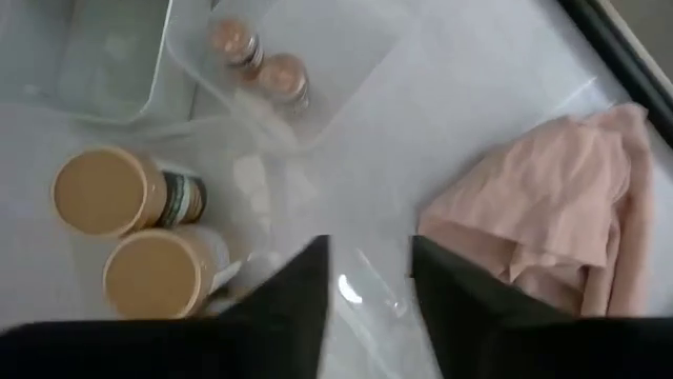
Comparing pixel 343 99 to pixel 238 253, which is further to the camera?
pixel 343 99

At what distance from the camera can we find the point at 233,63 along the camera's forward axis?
27.6cm

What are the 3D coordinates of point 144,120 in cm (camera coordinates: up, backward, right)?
(5.1, -24.7, -14.5)

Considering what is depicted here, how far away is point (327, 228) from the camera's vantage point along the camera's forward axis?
0.32m

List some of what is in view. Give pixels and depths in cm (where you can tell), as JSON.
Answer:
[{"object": "shallow clear tray", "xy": [353, 47]}, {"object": "pink cloth", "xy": [557, 211], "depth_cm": 26.6}]

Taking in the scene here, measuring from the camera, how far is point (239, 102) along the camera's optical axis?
0.32 metres

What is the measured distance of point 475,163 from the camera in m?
0.33

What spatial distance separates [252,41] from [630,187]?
1.131 feet

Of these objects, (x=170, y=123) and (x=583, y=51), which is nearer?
(x=170, y=123)

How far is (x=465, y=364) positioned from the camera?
0.07m

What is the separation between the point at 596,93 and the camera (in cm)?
33.6

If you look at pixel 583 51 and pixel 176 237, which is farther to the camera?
pixel 583 51

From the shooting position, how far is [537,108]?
13.12 inches

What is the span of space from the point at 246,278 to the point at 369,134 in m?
0.18

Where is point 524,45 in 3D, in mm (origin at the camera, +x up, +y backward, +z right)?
(144, -337, 180)

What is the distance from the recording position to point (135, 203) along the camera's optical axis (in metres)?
0.20

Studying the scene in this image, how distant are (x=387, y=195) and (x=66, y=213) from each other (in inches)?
9.46

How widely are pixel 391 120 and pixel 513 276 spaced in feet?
0.57
